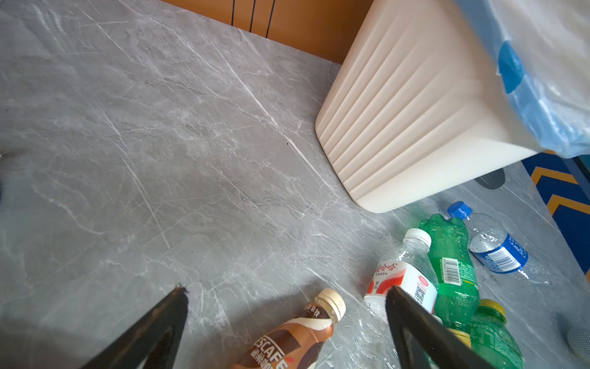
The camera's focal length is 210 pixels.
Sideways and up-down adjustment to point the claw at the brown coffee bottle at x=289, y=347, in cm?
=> right by 0.3 and down by 11.9
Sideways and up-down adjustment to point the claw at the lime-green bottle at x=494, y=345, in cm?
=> right by 25.1 and down by 18.9
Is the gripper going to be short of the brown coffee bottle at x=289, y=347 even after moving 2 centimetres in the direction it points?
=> yep
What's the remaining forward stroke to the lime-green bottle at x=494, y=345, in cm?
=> 7.6
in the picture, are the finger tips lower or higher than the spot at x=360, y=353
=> higher
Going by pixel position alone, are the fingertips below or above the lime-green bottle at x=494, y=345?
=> above
